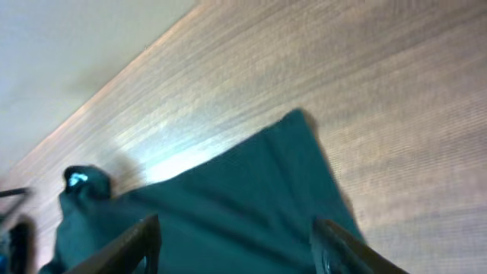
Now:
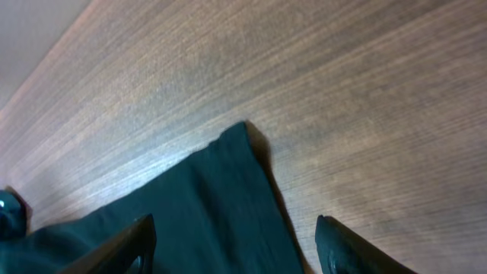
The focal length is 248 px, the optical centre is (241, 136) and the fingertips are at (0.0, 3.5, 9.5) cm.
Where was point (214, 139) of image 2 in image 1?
[278, 120]
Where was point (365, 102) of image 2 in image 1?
[376, 95]
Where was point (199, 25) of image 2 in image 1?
[265, 47]
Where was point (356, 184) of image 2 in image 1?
[371, 142]
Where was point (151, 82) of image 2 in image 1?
[227, 84]
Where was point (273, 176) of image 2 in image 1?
[319, 141]
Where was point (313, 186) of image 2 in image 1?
[344, 145]
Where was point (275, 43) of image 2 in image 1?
[320, 61]
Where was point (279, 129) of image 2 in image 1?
[323, 112]
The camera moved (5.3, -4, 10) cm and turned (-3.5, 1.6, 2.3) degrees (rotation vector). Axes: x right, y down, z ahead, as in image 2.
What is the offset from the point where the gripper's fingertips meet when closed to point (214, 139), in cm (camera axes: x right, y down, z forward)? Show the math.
Match in image 1: (278, 120)
Lens distortion: small
Corrected for the turn = (278, 120) rotated by (3.5, -1.6, -2.3) degrees = (270, 103)
Shift in x = 270 - 214 = 56 px
Pixels from centre = 270 - 241 = 29 px
Depth = (focal length · move right - pixels from centre · move ahead) / shift = (248 · 5.3 - 29 · 10) / 56 = (1314.4 - 290) / 56 = 1024.4 / 56 = 18.3 cm
Right of the camera = (x - centre x) · depth / focal length = (214 - 241) · 18.3 / 248 = -2.0 cm
Down from the camera = (y - centre y) · depth / focal length = (139 - 136) · 18.3 / 248 = 0.2 cm
From the fingertips = (right, down, depth) - fingertips = (-2.0, 0.2, 18.3) - (0.0, 3.5, 9.5) = (-2.0, -3.3, 8.8) cm
Between the fingers? no
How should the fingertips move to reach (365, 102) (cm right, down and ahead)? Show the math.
Match in image 1: (376, 95)
Lens distortion: small
Corrected for the turn = (376, 95) rotated by (3.5, -1.6, -2.3) degrees = (367, 75)
Shift in y = 75 - 102 = -27 px
Pixels from centre = 75 - 136 = -61 px
Depth = (focal length · move down - pixels from centre · move ahead) / shift = (248 · (-4) - (-61) · 10) / (-27) = (-992 - (-610)) / (-27) = -382 / (-27) = 14.1 cm
Right of the camera = (x - centre x) · depth / focal length = (365 - 241) · 14.1 / 248 = 7.0 cm
Down from the camera = (y - centre y) · depth / focal length = (102 - 136) · 14.1 / 248 = -1.9 cm
From the fingertips = (right, down, depth) - fingertips = (7.0, -1.9, 14.1) - (0.0, 3.5, 9.5) = (7.0, -5.4, 4.6) cm
Between the fingers? no
